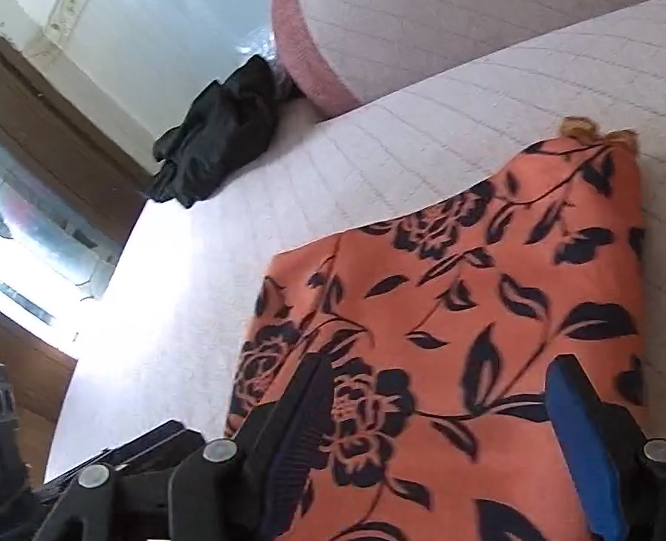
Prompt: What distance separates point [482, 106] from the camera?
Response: 365 millimeters

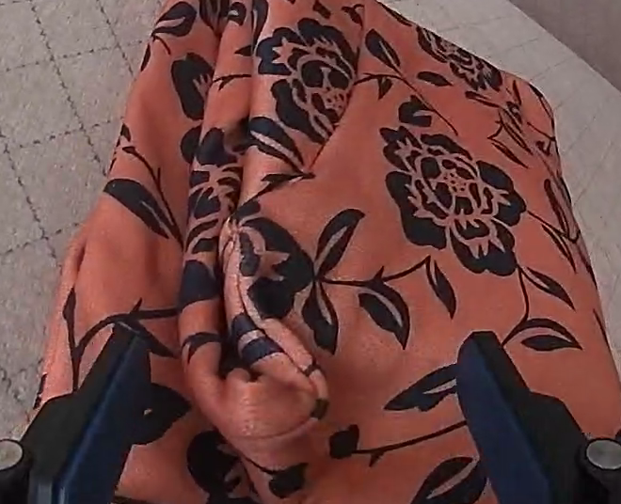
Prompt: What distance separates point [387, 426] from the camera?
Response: 158 millimeters

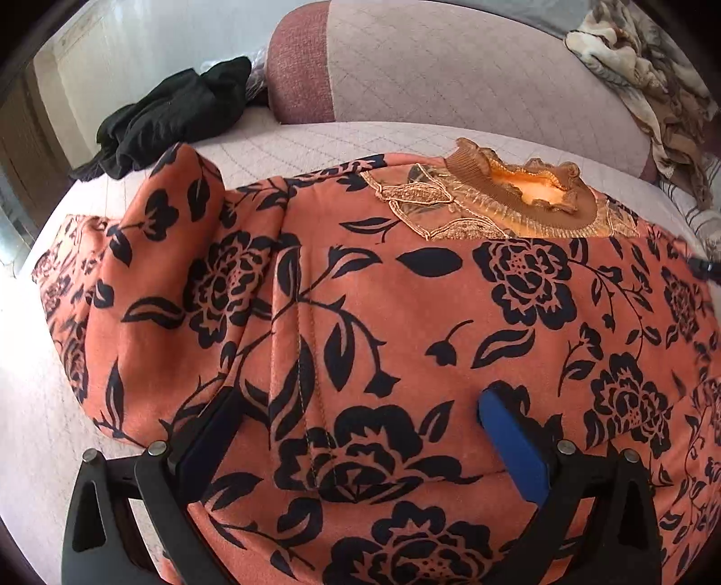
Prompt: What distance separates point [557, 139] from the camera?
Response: 296 millimeters

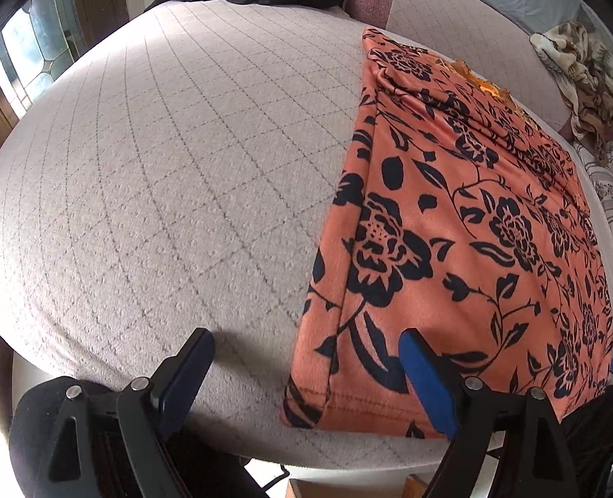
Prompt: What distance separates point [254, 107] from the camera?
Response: 187 millimeters

